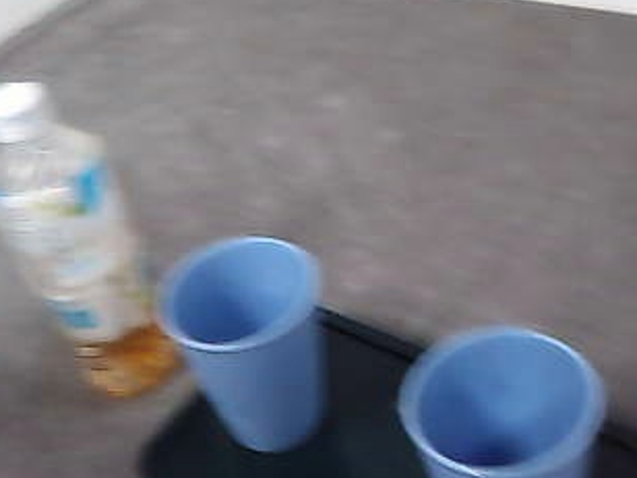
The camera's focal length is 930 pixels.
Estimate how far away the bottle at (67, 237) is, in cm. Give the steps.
Real span ≈ 6.2 cm
Edges: (16, 257), (126, 216)
Span in the image = sqrt((126 - 16)^2 + (257 - 216)^2) = 117 px
Depth = focal length * real span / span in the image = 930 * 6.2 / 117 = 49.3 cm
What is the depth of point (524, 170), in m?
0.666
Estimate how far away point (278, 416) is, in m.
0.507
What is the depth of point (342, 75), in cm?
79.5
